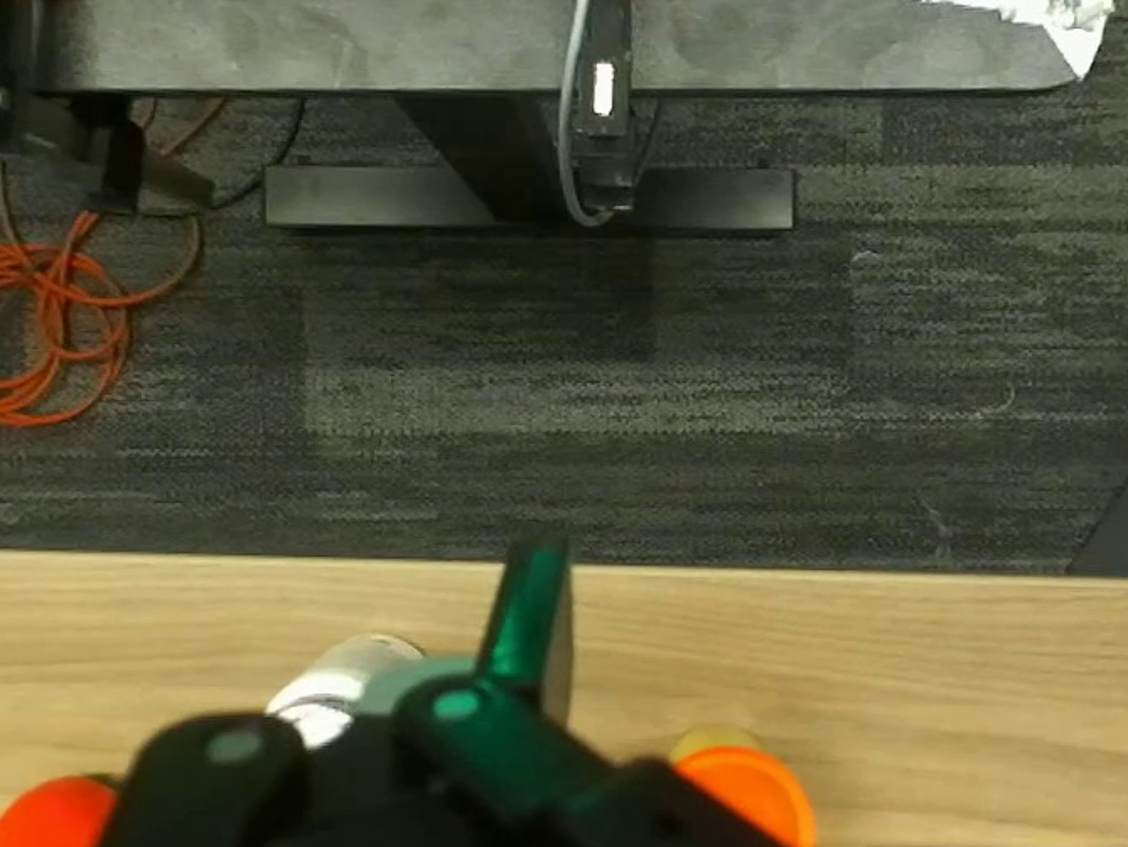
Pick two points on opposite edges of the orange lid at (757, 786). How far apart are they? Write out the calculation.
Real size ≈ 4.0 cm
Endpoints: (704, 749), (815, 826)
Size in the image = √((815 - 704)² + (826 - 749)²) = 135 px
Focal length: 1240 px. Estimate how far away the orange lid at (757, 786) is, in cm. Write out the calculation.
Depth = focal length · real size / size in the image = 1240 · 4.0 / 135 = 36.7 cm
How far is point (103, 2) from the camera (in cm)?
49.2
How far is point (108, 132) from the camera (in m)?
0.547
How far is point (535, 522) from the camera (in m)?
1.491
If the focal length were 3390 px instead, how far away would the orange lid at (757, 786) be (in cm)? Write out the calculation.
Depth = focal length · real size / size in the image = 3390 · 4.0 / 135 = 100.4 cm
